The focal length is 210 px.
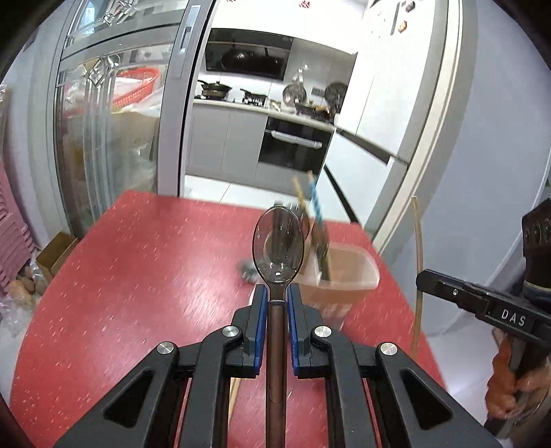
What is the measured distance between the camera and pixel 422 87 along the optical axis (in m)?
0.409

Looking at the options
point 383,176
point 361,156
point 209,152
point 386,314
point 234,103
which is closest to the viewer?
point 386,314

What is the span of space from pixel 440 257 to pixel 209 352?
2.627 ft

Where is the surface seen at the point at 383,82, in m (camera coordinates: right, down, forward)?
(0.445, -0.649, 0.646)

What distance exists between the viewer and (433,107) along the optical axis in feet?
1.204

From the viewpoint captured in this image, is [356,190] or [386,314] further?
[356,190]

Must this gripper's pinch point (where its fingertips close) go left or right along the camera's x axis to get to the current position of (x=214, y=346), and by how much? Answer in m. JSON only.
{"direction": "left", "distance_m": 0.023}

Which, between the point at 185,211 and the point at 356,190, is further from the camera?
the point at 356,190

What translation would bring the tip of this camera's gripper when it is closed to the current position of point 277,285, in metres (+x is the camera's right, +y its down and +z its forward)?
(0.000, -0.005, -0.009)

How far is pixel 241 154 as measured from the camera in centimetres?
187.1

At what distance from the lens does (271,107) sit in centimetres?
181.0

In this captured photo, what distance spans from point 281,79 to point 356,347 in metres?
2.462

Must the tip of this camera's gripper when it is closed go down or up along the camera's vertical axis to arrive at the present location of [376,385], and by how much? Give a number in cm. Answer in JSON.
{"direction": "down", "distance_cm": 2.1}

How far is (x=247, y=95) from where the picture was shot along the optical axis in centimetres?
173.9

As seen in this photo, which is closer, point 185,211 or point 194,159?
point 185,211

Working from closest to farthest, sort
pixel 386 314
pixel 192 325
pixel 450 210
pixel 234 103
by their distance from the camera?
pixel 192 325 < pixel 386 314 < pixel 450 210 < pixel 234 103

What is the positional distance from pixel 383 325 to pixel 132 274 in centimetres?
48.0

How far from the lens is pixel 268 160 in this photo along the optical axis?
189.5cm

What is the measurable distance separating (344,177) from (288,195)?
112.9 cm

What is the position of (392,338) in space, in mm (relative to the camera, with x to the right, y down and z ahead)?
(217, 196, 329)

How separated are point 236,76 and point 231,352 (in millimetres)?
2523

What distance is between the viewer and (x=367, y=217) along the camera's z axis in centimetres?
69.3

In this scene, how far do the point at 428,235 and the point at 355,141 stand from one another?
0.597 metres

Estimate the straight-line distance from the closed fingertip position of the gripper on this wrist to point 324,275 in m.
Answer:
0.175

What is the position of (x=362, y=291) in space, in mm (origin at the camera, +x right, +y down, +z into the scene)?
(106, 69, 246)

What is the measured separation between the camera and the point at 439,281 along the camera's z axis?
13.4 cm

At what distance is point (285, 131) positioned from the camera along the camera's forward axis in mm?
1740
